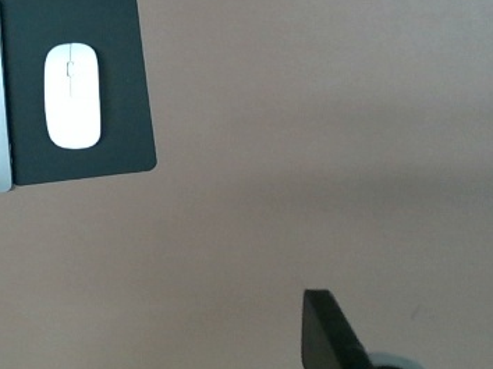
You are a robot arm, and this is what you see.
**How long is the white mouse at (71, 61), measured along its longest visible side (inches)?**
End to end, the white mouse at (71, 61) spans about 4.4 in.

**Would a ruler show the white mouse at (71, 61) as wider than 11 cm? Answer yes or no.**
No

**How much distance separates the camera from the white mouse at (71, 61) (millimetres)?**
The white mouse at (71, 61) sits 572 mm from the camera.

